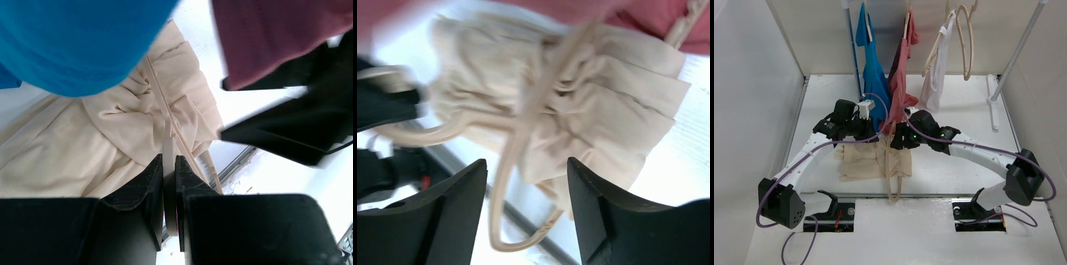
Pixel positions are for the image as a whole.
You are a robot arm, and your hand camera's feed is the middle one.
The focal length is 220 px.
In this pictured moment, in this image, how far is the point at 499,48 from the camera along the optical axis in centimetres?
27.9

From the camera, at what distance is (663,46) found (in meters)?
0.20

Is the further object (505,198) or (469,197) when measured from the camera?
(505,198)

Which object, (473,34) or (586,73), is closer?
(586,73)

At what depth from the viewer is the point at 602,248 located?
74 millimetres

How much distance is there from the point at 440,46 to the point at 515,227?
0.939 feet

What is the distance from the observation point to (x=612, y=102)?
0.22 m

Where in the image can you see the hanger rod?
(498, 193)

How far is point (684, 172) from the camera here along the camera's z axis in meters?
0.21

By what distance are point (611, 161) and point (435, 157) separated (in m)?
0.34

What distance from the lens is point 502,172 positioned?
0.21m

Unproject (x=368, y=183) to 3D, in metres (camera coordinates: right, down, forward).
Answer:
(-0.259, 0.078, 0.336)

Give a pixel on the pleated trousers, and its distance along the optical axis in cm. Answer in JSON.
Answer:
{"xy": [605, 110], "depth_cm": 22.3}

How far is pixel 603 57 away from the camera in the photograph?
0.22 m

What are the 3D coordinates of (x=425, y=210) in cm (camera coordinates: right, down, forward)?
(-3.4, 2.4, 6.7)

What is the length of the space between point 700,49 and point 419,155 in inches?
18.24

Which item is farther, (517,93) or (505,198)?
(505,198)

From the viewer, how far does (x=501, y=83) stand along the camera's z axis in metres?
0.29

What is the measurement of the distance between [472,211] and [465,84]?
0.23 metres
